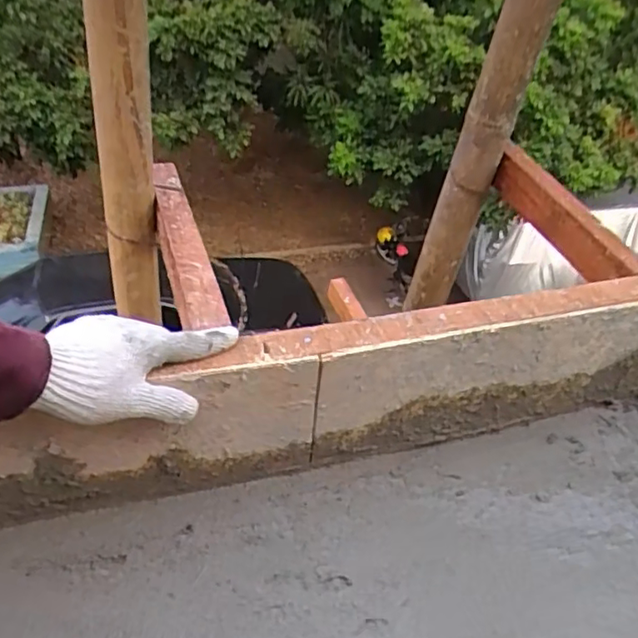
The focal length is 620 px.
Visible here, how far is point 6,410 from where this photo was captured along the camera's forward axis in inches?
17.66

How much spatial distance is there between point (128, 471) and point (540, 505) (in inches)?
16.52

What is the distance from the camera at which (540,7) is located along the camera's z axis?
2.432ft

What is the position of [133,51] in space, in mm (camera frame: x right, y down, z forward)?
(-189, -273, 635)

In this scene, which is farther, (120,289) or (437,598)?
(120,289)

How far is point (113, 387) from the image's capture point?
0.476 meters

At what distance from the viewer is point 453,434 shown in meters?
0.701

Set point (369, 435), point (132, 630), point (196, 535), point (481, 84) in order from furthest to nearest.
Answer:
point (481, 84) → point (369, 435) → point (196, 535) → point (132, 630)

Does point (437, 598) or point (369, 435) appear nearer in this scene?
point (437, 598)

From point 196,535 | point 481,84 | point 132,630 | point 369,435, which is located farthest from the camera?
point 481,84

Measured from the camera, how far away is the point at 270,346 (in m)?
0.568

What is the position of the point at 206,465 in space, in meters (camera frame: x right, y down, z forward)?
(-0.109, 0.141, 0.602)

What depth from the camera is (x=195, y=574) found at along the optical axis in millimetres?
564

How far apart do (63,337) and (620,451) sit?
0.602 metres

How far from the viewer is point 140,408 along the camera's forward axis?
496 millimetres

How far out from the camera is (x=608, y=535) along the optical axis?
63.1 cm

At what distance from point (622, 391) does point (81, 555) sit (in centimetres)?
62.7

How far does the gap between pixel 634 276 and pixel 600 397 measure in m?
0.150

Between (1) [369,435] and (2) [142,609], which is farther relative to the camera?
(1) [369,435]

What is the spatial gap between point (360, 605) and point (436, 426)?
207 mm

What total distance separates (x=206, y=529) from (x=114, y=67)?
47.4 centimetres

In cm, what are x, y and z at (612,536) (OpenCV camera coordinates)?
(29.7, 22.0, 62.9)

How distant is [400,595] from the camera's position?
22.21 inches
